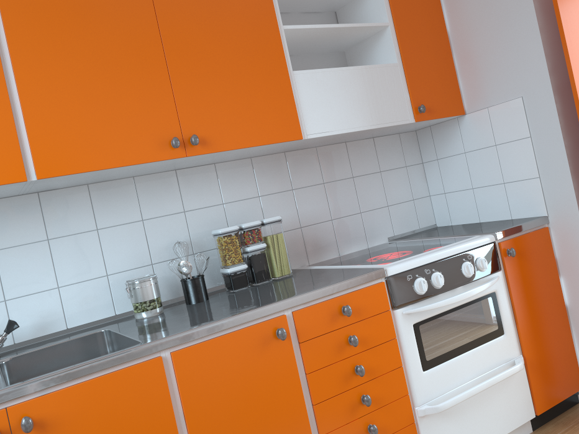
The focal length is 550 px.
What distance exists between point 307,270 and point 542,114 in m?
1.24

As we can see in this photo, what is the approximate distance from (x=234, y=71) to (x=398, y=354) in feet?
4.05

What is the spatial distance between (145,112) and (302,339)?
96 cm

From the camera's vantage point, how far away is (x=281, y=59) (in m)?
2.25

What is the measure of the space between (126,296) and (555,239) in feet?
6.20

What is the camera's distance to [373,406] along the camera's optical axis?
1935mm

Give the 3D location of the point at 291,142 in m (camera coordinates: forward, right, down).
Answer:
(2.29, 0.01, -0.31)

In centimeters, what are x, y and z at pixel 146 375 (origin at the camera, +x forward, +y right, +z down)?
(154, -40, 45)

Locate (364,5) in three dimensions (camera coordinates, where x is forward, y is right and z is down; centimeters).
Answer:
(270, 37, -104)

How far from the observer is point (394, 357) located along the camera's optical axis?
201 cm

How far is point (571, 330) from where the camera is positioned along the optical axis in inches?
101

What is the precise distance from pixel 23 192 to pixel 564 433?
7.68ft

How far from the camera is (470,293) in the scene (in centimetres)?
216

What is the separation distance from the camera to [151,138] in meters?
1.93

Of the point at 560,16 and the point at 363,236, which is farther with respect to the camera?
the point at 363,236

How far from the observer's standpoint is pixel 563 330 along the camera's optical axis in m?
2.51

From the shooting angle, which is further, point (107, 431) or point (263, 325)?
point (263, 325)

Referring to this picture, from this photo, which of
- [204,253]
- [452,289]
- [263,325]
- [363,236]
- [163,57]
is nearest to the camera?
[263,325]

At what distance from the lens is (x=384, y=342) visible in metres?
1.99

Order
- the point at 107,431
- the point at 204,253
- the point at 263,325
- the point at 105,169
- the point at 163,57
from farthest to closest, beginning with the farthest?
1. the point at 204,253
2. the point at 163,57
3. the point at 105,169
4. the point at 263,325
5. the point at 107,431

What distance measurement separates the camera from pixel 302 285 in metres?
2.00

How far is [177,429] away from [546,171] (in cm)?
191

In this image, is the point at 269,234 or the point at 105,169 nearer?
the point at 105,169
